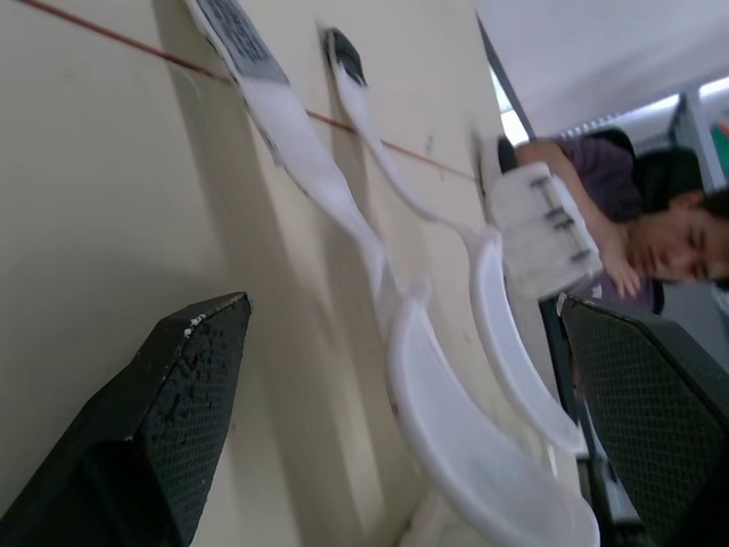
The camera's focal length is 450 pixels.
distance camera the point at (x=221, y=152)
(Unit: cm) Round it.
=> 12 cm.
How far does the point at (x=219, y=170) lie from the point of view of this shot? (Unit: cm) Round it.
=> 12 cm.
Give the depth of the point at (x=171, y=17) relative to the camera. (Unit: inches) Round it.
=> 4 in.
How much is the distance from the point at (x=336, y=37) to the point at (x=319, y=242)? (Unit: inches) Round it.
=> 4 in.
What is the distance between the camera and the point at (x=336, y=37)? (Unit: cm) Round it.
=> 18 cm.
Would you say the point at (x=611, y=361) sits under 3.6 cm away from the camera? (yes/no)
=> No.
